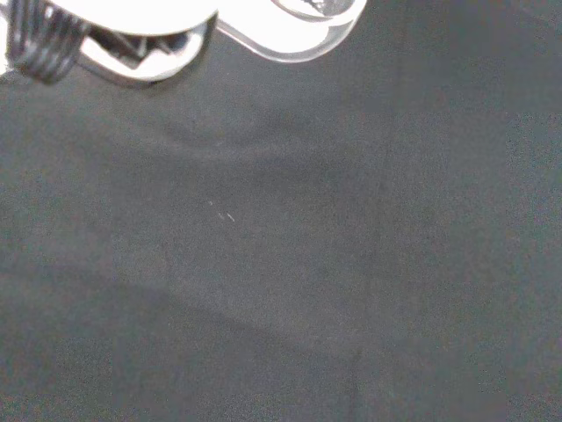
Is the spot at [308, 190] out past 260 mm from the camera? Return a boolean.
true

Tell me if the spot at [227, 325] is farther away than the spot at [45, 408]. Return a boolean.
true

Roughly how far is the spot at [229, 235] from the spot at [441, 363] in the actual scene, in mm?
153

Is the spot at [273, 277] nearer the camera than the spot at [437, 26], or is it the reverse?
spot at [273, 277]

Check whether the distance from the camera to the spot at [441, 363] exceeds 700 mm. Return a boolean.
false

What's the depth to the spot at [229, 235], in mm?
314

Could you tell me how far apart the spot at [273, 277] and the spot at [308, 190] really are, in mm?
68

